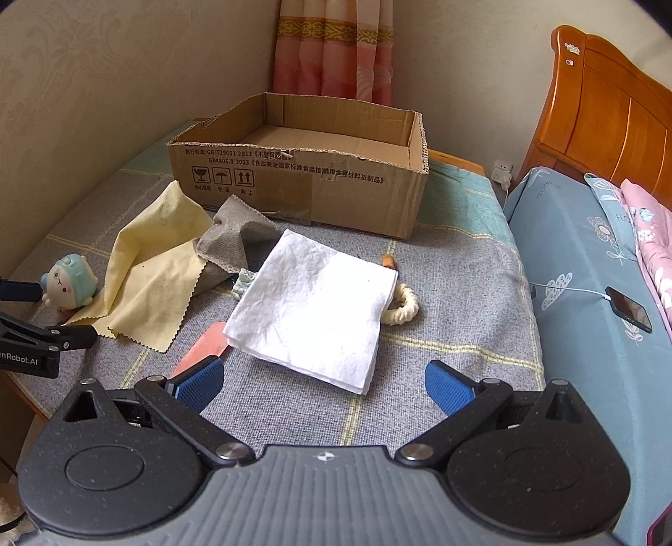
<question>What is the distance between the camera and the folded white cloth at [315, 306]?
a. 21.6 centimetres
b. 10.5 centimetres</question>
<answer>a</answer>
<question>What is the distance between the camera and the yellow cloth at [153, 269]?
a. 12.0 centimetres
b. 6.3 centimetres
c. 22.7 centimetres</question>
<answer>c</answer>
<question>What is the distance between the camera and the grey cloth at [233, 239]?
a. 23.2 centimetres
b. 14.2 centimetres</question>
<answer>a</answer>
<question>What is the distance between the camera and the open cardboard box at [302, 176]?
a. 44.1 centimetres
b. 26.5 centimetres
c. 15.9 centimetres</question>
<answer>b</answer>
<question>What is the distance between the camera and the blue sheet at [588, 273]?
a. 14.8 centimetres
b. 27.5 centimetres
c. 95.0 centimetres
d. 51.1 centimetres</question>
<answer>d</answer>
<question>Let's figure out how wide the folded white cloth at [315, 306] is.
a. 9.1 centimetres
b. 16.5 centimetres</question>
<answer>a</answer>
